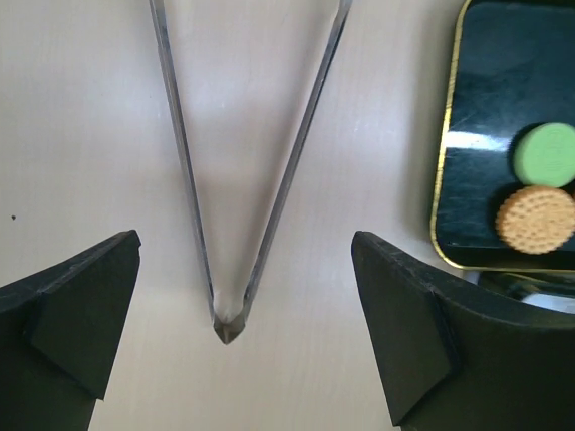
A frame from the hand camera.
(1) Which direction in the picture, right or left, would the round tan cookie located at (537, 220) travel if it were pushed directly toward the gripper? Answer in JSON.
Solution: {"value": "left"}
(2) After giving the photo a quarter turn to the left, is the gripper below or above the round tan cookie located at (537, 220)? Answer in JSON.
Solution: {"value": "below"}
